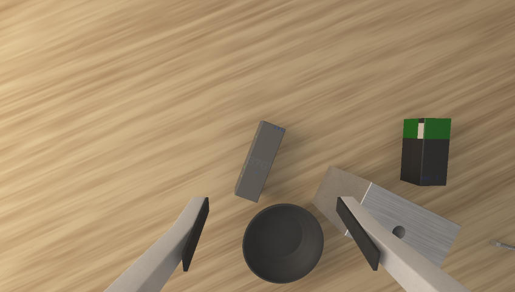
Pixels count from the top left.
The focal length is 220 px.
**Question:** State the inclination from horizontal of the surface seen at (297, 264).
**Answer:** 47 degrees.

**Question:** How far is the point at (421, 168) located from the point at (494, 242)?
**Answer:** 0.159 m.

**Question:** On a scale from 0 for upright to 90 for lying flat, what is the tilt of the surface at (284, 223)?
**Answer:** 90 degrees.

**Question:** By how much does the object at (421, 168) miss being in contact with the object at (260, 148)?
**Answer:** 0.141 m.

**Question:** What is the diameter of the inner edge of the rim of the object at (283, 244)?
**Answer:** 0.080 m.

